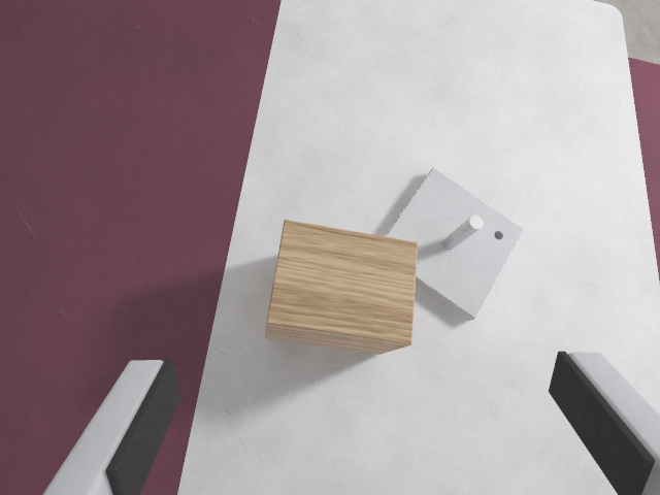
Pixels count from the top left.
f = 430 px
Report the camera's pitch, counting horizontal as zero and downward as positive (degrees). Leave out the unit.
70
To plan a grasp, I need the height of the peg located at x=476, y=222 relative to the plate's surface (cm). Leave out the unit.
3.3
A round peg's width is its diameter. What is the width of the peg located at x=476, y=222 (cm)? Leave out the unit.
0.7
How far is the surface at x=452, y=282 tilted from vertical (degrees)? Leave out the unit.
90
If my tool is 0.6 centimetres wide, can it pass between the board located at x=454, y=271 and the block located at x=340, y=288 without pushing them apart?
no
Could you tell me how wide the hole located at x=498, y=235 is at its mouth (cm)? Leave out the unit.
0.5
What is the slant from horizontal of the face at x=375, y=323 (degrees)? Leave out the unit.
0
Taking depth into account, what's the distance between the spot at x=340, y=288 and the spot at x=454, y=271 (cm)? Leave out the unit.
8.4
